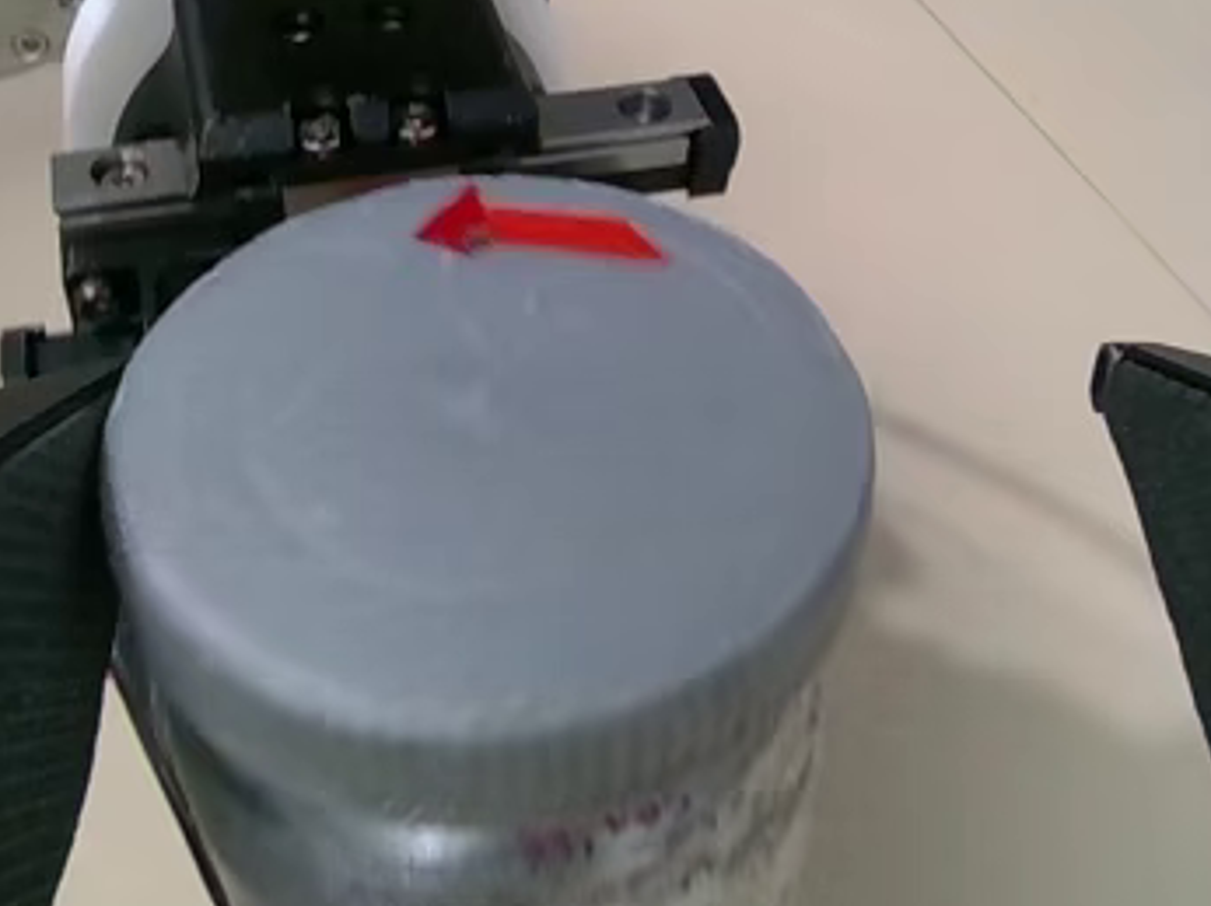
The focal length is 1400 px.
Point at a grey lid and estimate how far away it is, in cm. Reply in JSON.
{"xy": [484, 533], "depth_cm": 7.8}
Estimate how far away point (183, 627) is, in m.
0.077
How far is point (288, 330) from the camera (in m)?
0.095
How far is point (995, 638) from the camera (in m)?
0.292
